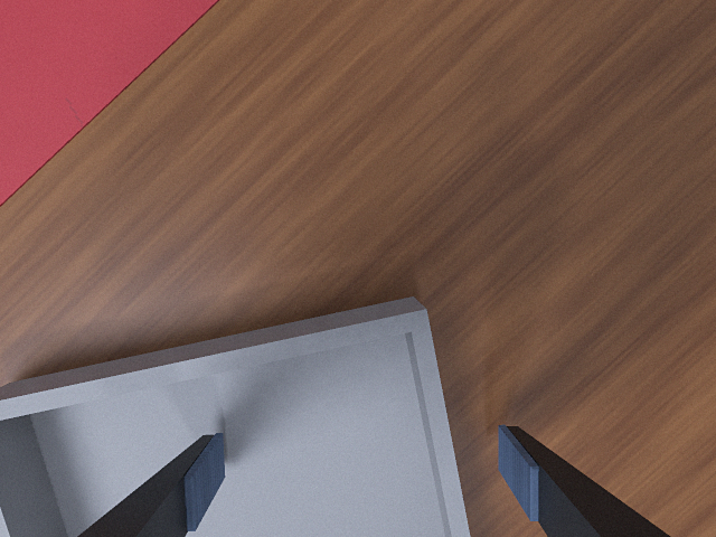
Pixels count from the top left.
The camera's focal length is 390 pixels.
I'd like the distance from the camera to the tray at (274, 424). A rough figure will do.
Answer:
~130 mm
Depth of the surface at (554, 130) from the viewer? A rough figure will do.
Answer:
~127 mm
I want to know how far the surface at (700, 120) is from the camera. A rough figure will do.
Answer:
~129 mm
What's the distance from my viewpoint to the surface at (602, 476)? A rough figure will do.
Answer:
~141 mm
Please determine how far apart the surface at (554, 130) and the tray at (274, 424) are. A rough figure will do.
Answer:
~133 mm
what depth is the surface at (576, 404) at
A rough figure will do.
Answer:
~137 mm
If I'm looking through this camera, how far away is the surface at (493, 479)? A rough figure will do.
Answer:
~139 mm
